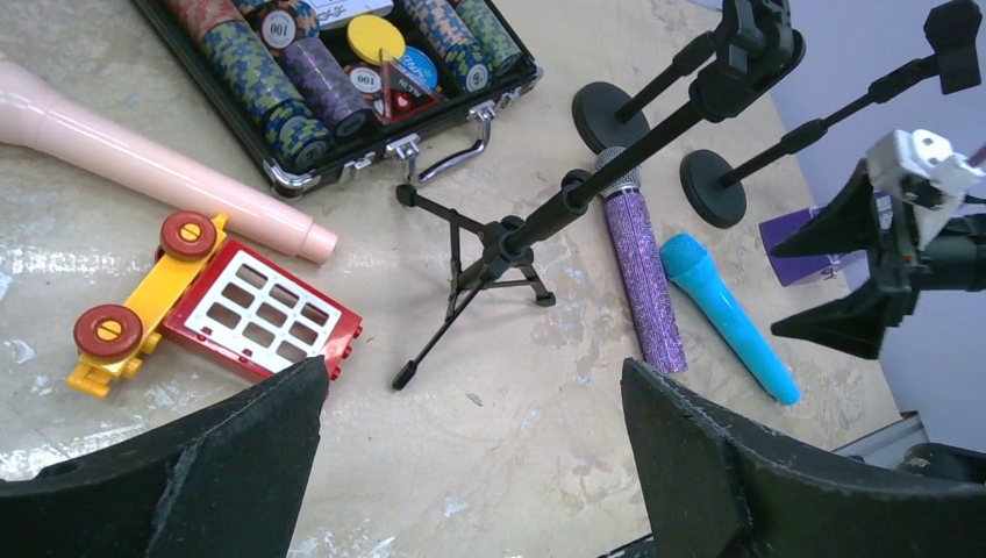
Quick one: depth of the peach-pink microphone near <45, 124>? Give it in cm. Leave out the unit. -> 27.9
Where's the blue microphone near <690, 267> relative to the claw, left or right? -> right
Give me the side offset to the peach-pink microphone near <45, 124>, measured from the fingertips. Give it in cm. Leave out the unit. Positive means right. -> -24.8
In order to align with the glittery purple microphone near <628, 215>, should the arm translate left or right? -> right
